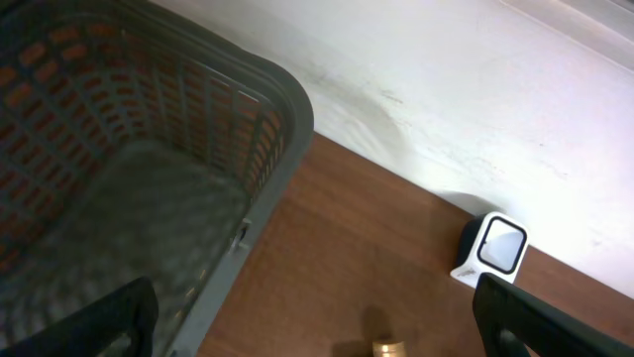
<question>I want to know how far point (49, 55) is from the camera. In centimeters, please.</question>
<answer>33.3 centimeters</answer>
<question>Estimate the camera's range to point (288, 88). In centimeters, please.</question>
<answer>32.0 centimeters</answer>
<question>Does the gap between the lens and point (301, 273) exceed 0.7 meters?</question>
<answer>No</answer>
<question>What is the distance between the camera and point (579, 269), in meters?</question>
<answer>0.658 meters</answer>
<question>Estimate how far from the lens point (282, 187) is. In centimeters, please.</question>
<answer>28.0 centimeters</answer>
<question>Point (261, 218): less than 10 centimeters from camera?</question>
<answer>No</answer>
